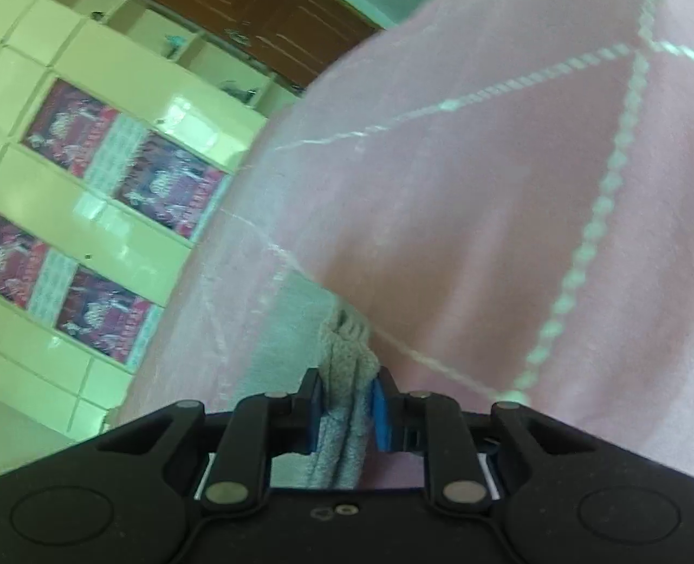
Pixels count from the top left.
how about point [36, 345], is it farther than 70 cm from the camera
Yes.
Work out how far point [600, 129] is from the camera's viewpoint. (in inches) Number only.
5.6
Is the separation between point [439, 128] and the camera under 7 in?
No.
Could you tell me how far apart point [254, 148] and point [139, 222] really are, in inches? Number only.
39.0
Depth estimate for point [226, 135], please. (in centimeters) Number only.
184.1
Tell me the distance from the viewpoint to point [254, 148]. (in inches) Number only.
43.1
